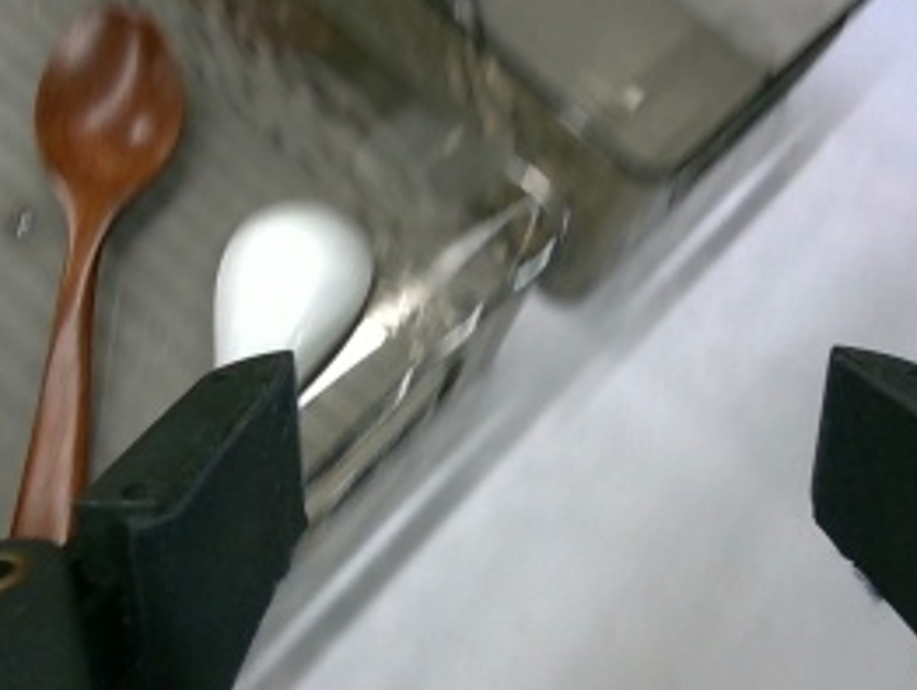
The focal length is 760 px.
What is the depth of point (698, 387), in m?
0.253
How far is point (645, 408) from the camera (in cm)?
24.7
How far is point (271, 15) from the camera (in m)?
0.252
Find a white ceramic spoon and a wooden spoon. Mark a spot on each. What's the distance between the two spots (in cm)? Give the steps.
White ceramic spoon: pixel (295, 257), depth ~ 21.8 cm
Wooden spoon: pixel (110, 99), depth ~ 22.1 cm
Offset across the image ~ 7.2 cm
Depth offset = 22.1 - 21.8 = 0.3 cm
Distance = sqrt(offset across the image**2 + depth offset**2) = sqrt(7.2**2 + 0.3**2) = 7.2 cm
